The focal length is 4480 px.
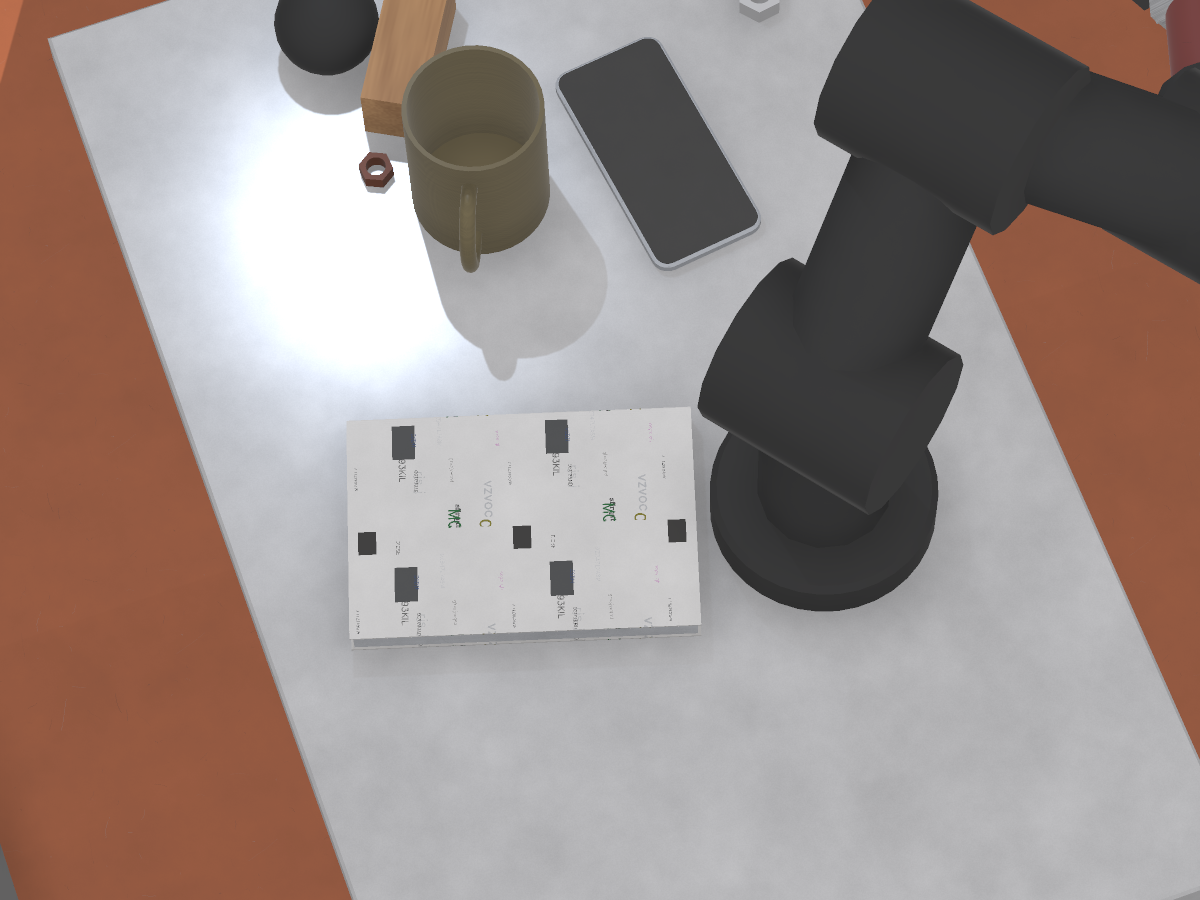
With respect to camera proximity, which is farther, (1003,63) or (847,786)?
(847,786)

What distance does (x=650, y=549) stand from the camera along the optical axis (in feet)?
8.91

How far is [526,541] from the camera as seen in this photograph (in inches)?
107.04

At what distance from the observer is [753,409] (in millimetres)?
2549

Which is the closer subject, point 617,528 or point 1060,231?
point 617,528

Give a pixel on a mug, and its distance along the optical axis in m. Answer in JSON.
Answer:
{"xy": [476, 150], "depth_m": 2.846}

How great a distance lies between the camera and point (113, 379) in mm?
3517

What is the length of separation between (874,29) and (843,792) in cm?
49.1

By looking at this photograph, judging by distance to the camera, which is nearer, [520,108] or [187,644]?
[520,108]

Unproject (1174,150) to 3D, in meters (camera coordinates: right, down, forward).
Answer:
(0.318, -0.166, 2.485)

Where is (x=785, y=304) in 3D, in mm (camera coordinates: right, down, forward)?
(105, -83, 2545)

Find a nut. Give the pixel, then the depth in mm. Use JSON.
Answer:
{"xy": [372, 161], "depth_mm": 2842}

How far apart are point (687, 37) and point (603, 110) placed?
0.08 metres

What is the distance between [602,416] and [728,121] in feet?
0.75

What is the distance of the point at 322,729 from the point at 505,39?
48.4 centimetres

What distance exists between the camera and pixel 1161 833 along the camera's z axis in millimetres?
2653

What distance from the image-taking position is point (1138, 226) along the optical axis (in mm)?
2504

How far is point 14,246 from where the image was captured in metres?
3.57

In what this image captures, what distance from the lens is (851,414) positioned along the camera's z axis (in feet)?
8.28
